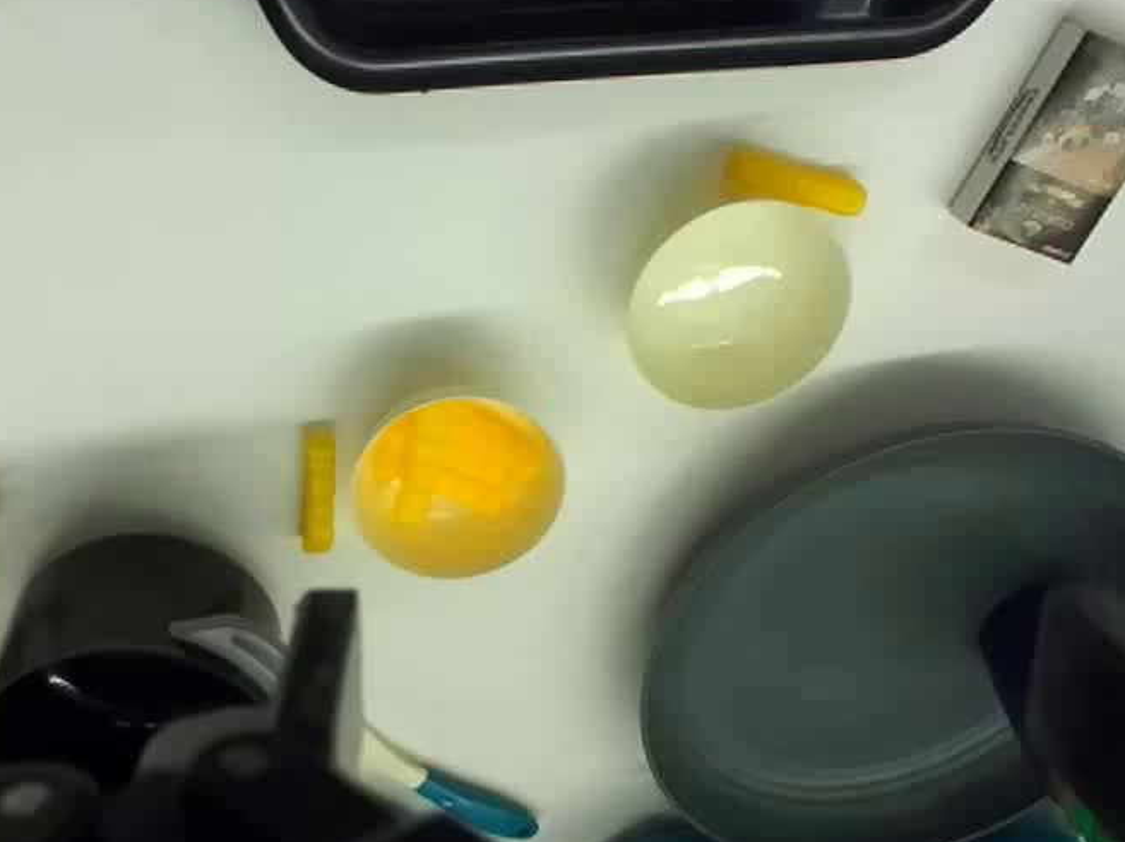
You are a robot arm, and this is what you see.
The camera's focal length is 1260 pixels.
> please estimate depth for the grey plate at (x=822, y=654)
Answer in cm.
Along the camera's viewing axis, the grey plate at (x=822, y=654) is 58.5 cm out.
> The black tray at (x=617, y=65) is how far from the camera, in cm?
The black tray at (x=617, y=65) sits 39.9 cm from the camera.
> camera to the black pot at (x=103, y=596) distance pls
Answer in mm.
The distance from the camera to the black pot at (x=103, y=596) is 451 mm.
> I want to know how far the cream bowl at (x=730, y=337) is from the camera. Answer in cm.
From the viewpoint of this photo, the cream bowl at (x=730, y=337) is 47.6 cm away.
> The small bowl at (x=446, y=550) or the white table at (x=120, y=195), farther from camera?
Of the small bowl at (x=446, y=550) and the white table at (x=120, y=195), the one sitting further away is the small bowl.
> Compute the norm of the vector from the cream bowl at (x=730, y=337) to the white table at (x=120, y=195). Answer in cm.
The 3D distance between the cream bowl at (x=730, y=337) and the white table at (x=120, y=195) comes to 22.8 cm.
